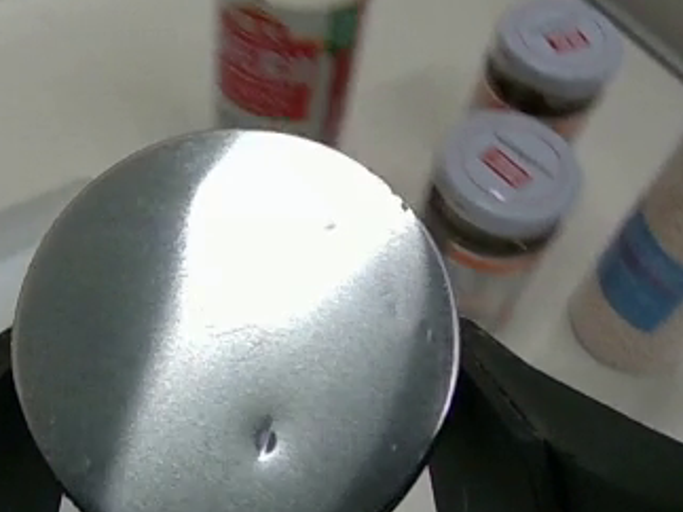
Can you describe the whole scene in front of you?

A large, shiny metal disc-shaped top with a small dent fills much of the foreground, with black gripper parts on either side of it. Behind it on an off-white surface are a red, white and green container, two jars with grey lids bearing small red labels, and a beige container with a blue band at the right edge. The background is somewhat blurry.

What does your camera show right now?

A round, shiny silver metal object is held up close between dark gripper fingers, with several jars and containers standing on a pale surface behind it.

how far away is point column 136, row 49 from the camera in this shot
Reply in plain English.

Maybe 478 millimeters.

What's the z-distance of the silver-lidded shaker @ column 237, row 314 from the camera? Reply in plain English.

101 millimeters, roughly.

